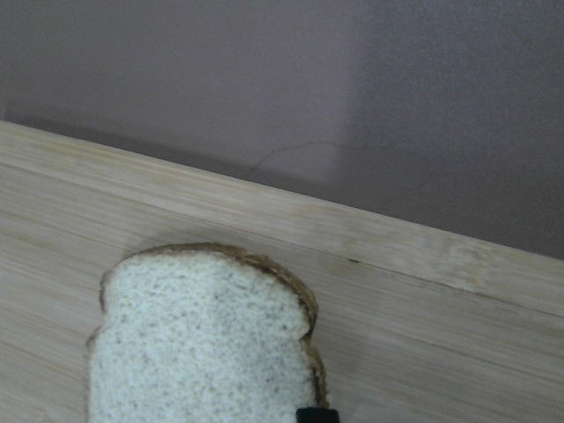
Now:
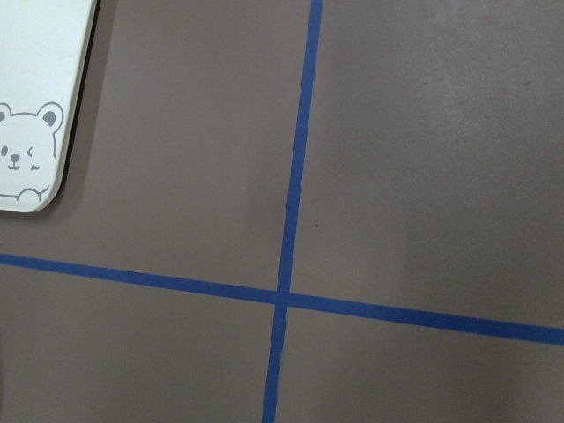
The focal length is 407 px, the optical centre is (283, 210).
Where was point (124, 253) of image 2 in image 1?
out of view
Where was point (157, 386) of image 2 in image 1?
out of view
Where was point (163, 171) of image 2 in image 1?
out of view
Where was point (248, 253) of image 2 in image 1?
out of view
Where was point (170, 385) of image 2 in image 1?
out of view
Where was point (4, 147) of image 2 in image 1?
out of view
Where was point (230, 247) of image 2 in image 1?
out of view
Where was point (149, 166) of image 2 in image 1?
out of view
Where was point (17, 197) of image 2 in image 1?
out of view
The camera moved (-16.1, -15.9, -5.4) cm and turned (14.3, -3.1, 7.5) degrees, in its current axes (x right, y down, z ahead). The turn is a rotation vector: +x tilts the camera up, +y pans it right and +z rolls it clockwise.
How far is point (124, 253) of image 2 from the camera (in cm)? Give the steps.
Match in image 1: out of view, so can't triangulate
Depth ~ 35.6 cm
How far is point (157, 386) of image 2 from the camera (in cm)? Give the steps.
Match in image 1: out of view, so can't triangulate
Depth ~ 32.7 cm
